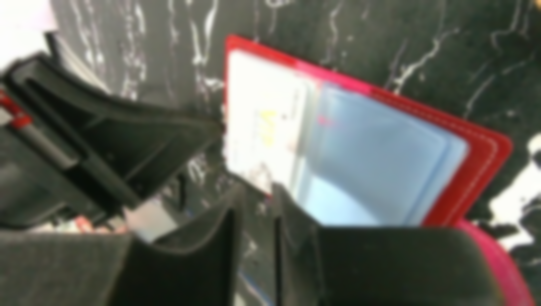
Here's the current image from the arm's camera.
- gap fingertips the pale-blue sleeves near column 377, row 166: 2.5 inches
